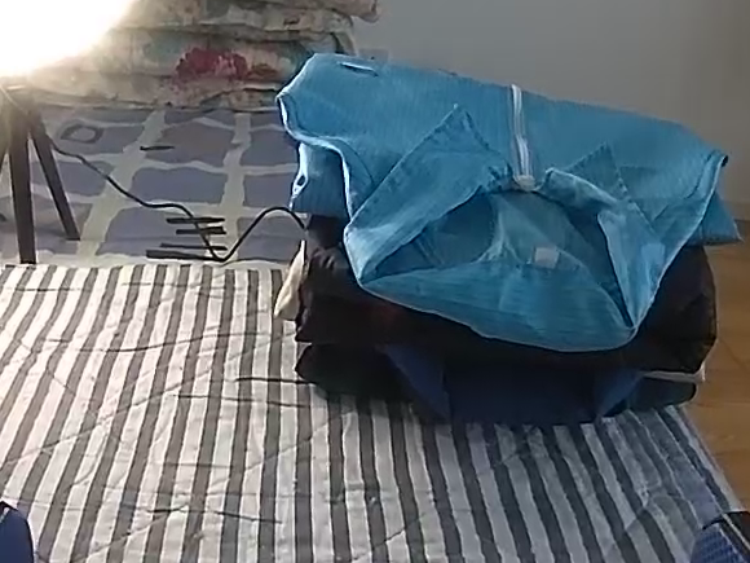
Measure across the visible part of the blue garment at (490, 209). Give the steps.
Physical span ≈ 26.5 cm
Edge pixels: (302, 166), (677, 252)
Apparent span = sqrt((677 - 302)^2 + (252 - 166)^2) = 385 px
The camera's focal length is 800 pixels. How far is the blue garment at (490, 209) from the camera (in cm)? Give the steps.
Depth = focal length * physical span / apparent span = 800 * 26.5 / 385 = 55.1 cm
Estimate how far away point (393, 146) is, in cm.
55.4
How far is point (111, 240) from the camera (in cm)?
79.8
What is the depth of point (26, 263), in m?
0.736
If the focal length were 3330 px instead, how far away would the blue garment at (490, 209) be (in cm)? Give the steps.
Depth = focal length * physical span / apparent span = 3330 * 26.5 / 385 = 229.2 cm
